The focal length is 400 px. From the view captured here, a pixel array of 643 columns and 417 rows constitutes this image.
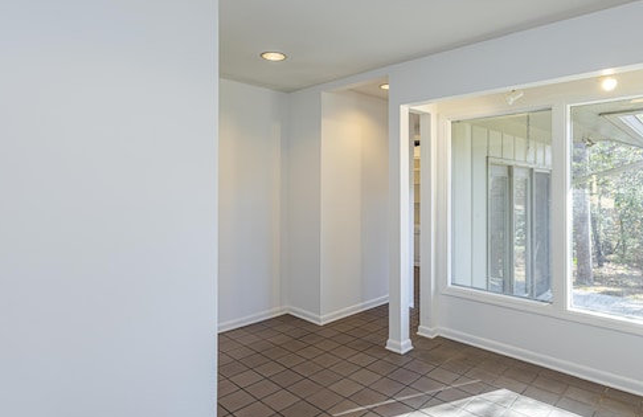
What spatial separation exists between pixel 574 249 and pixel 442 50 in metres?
1.83

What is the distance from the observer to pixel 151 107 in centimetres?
184

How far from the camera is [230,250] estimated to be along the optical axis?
13.2ft

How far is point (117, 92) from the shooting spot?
68.3 inches

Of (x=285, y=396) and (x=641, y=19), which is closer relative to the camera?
(x=641, y=19)

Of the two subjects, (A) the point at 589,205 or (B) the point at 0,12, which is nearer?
(B) the point at 0,12

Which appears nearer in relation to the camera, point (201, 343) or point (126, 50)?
point (126, 50)

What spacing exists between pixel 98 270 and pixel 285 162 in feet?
9.43

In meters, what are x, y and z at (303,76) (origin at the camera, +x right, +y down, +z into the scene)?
(-0.16, -1.23, 3.66)

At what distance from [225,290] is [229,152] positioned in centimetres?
135

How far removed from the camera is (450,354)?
131 inches

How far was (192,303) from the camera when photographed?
2.03 m

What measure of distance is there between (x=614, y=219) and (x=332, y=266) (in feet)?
8.27

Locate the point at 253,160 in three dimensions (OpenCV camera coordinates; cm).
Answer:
(-70, -50, 415)

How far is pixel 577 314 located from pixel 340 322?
85.0 inches

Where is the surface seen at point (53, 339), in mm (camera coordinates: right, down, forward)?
(-1029, 500, 1609)

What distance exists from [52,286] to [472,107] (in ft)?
10.6

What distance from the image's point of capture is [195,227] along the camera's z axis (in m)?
2.02

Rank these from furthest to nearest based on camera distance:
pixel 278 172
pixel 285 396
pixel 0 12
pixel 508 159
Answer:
1. pixel 278 172
2. pixel 508 159
3. pixel 285 396
4. pixel 0 12

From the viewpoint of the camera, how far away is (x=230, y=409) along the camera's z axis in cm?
257

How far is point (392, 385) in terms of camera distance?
2821 mm

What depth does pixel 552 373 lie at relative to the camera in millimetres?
2944

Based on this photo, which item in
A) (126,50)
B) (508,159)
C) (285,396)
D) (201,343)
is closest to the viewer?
(126,50)
